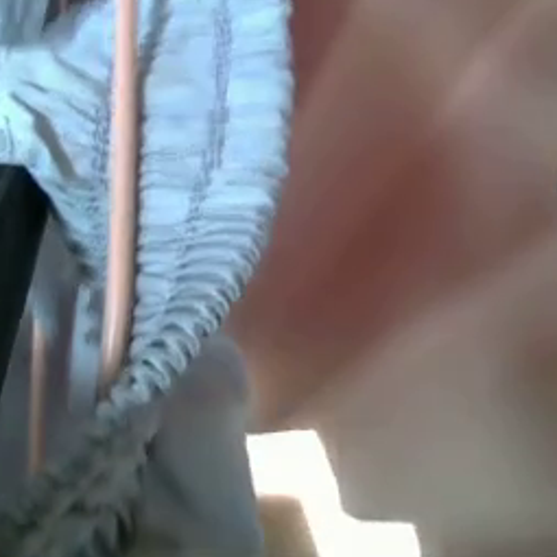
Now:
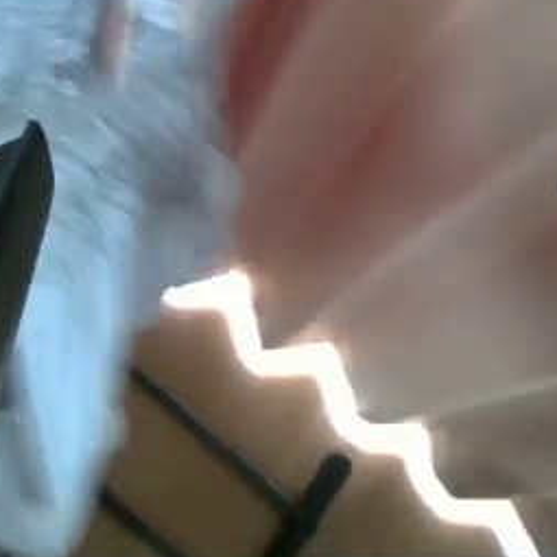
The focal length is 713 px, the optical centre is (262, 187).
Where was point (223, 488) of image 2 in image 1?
out of view
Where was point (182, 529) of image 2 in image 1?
out of view
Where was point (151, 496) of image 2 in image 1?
out of view
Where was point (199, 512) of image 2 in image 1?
out of view
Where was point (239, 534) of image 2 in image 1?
out of view
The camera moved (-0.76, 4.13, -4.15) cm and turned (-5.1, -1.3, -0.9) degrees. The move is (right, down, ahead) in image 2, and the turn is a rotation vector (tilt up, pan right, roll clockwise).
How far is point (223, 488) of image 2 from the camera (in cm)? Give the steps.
Match in image 1: out of view, so can't triangulate
Estimated depth ≈ 104.2 cm
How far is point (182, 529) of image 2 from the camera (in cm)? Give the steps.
Match in image 1: out of view, so can't triangulate
Estimated depth ≈ 101.2 cm
